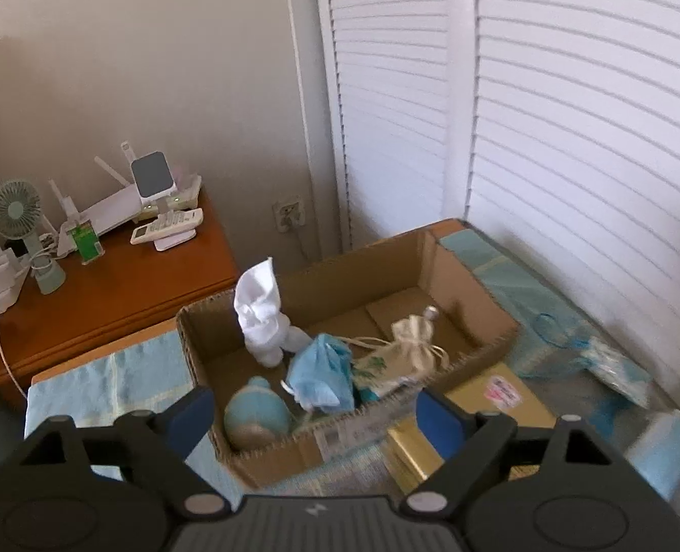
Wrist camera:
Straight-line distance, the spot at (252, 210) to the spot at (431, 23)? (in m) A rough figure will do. roughly 0.64 meters
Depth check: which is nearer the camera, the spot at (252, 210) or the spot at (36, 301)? I'd say the spot at (36, 301).
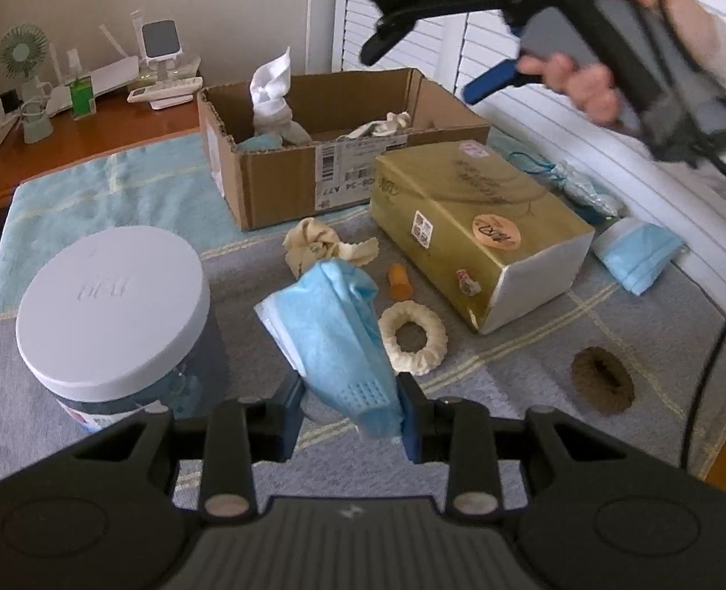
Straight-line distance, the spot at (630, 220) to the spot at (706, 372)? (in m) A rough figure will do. roughly 0.14 meters
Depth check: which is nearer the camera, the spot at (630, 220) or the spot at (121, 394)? I'd say the spot at (121, 394).
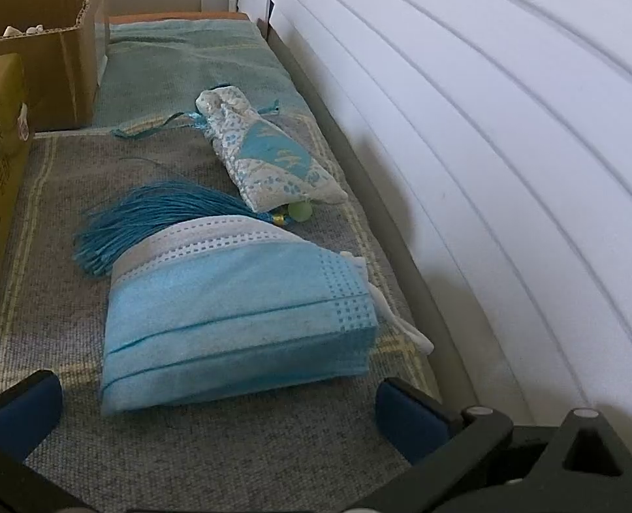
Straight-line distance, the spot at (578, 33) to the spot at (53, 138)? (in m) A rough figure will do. roughly 0.25 meters
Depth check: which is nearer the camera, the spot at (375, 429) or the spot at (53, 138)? I'd say the spot at (375, 429).
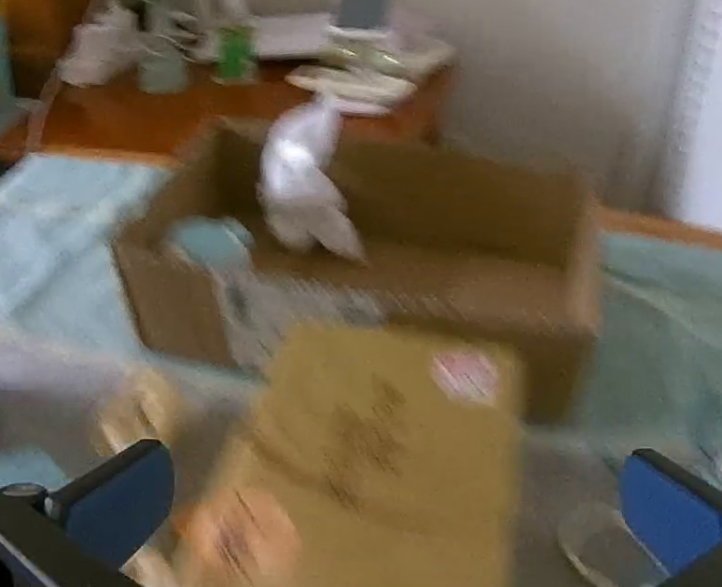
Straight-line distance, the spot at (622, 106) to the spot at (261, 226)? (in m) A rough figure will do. roughly 0.71 meters
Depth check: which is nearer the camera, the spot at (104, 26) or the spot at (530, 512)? I'd say the spot at (530, 512).
